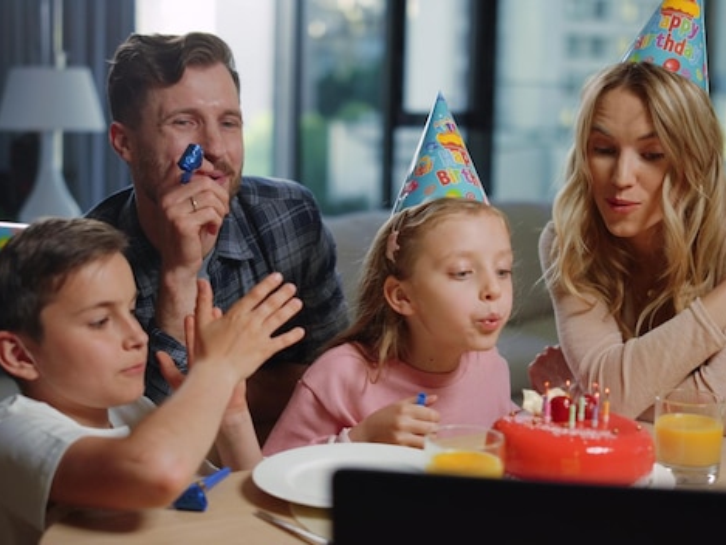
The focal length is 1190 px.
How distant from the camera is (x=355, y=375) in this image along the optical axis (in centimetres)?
166

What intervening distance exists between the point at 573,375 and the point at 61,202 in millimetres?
2414

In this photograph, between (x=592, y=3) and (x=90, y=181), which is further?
(x=592, y=3)

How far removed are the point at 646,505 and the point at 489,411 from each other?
93cm

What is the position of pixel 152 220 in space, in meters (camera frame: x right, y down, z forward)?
(-0.28, -0.07, 1.59)

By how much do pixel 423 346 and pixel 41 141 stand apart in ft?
10.4

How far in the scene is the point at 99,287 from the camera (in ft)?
4.18

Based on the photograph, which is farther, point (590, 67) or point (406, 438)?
point (590, 67)

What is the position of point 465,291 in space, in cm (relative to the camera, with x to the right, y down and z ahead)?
(13, 3, 156)

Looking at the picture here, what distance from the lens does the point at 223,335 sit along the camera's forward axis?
128cm

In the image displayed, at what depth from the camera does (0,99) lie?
4.66 meters

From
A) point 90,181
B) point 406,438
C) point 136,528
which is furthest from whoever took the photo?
point 90,181

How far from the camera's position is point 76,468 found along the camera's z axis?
1.18m

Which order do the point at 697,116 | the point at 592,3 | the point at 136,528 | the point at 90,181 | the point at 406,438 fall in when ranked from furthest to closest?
the point at 592,3
the point at 90,181
the point at 697,116
the point at 406,438
the point at 136,528

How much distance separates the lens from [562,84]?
5.45 m

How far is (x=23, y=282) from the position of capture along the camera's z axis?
4.17ft

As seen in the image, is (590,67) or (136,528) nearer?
(136,528)

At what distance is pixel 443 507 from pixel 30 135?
410 centimetres

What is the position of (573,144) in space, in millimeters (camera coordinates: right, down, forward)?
(322, -196, 1818)

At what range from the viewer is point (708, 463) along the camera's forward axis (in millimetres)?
1394

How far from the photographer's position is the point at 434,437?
1.33 meters

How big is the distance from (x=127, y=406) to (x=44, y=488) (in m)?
0.24

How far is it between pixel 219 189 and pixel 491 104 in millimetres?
4145
